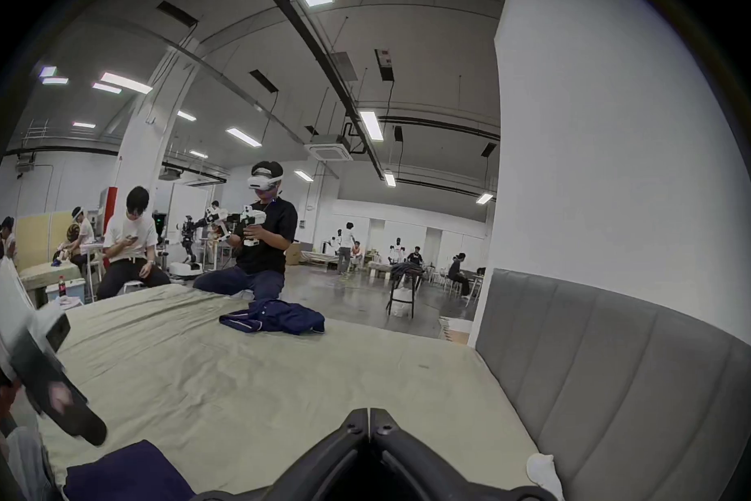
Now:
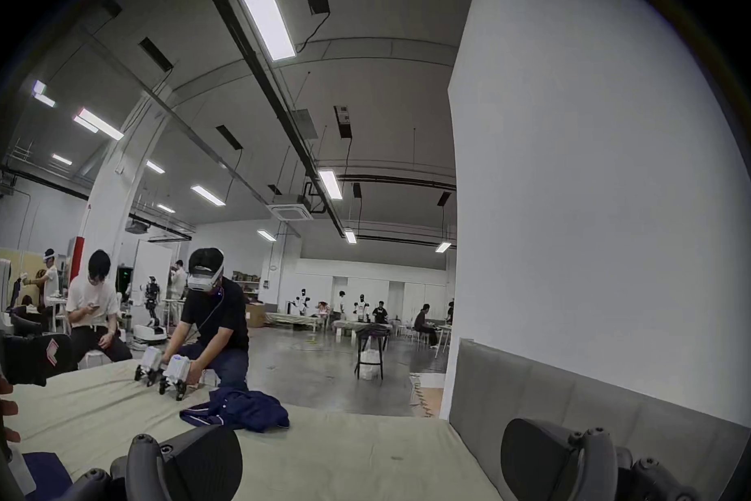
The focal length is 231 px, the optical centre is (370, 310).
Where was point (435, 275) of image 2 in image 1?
[473, 226]
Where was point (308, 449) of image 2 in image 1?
[341, 350]
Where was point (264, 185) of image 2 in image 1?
[301, 126]
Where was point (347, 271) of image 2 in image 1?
[385, 214]
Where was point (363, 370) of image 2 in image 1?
[395, 306]
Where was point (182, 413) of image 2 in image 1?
[221, 318]
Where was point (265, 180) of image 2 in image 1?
[302, 121]
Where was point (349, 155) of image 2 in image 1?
[390, 98]
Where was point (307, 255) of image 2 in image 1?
[344, 196]
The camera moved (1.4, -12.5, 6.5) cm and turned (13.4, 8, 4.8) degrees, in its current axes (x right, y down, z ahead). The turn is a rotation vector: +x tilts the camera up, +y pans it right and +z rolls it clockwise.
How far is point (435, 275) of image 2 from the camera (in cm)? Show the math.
Match in image 1: (473, 226)
Lens distortion: too large to triangulate
Depth by eye ≈ 886.8 cm
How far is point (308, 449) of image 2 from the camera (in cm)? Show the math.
Match in image 1: (341, 350)
Lens distortion: too large to triangulate
Depth by eye ≈ 64.9 cm
